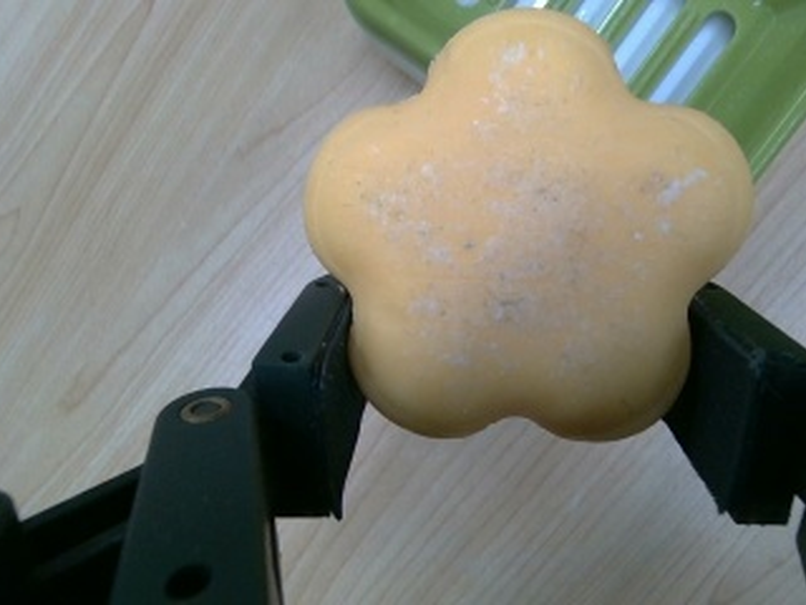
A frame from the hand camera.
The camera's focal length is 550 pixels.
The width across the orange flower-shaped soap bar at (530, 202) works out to 52 millimeters.
